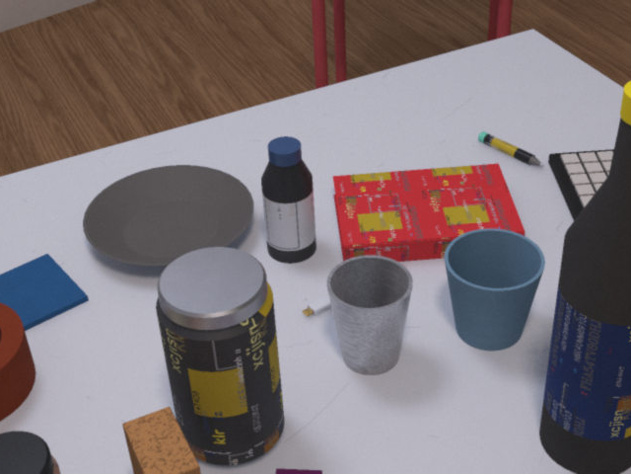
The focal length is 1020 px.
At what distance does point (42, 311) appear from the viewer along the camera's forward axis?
0.92 metres

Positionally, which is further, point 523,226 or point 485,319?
point 523,226

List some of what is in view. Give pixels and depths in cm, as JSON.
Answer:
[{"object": "cup", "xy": [492, 268], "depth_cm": 88.4}, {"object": "plate", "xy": [167, 213], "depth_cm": 103.3}, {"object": "tile", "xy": [33, 290], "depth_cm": 94.3}]

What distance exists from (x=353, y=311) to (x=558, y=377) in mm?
165

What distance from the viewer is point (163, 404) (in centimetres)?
82.9

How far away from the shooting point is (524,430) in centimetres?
79.0

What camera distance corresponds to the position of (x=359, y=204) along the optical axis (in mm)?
996

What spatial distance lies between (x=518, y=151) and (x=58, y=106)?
181.3 centimetres

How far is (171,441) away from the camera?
684mm

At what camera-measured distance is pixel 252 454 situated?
767 millimetres

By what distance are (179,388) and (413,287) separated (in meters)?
0.28

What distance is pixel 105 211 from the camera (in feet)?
3.35

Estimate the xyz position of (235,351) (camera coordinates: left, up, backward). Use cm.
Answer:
(5.5, -7.8, -70.1)

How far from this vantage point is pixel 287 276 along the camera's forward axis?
0.95m

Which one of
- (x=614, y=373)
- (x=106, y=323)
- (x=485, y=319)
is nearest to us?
(x=614, y=373)

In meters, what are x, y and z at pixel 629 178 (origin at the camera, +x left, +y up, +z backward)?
(-0.191, 0.036, -0.620)

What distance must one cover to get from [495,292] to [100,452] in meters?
0.33

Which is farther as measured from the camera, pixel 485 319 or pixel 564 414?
pixel 485 319
